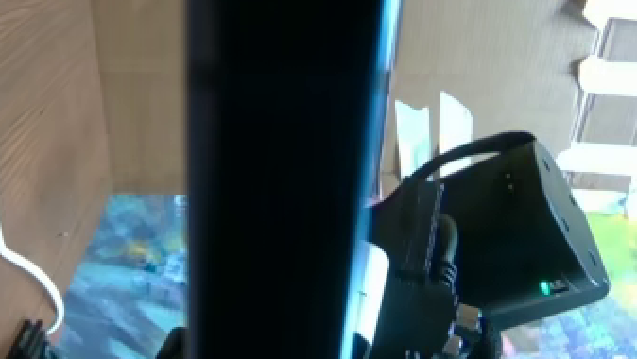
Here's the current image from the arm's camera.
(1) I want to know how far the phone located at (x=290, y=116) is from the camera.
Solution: 4.8 cm.
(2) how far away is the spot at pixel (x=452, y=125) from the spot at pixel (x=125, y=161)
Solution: 52.6 cm.
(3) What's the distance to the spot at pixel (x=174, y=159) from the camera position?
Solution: 99.2 cm.
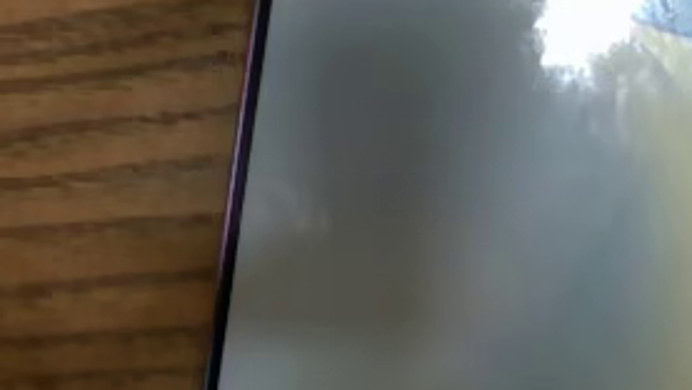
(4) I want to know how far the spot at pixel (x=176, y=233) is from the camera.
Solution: 11.1 cm.
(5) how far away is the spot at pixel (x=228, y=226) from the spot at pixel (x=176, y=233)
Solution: 0.8 cm.
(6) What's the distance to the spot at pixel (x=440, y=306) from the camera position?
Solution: 10.3 cm.
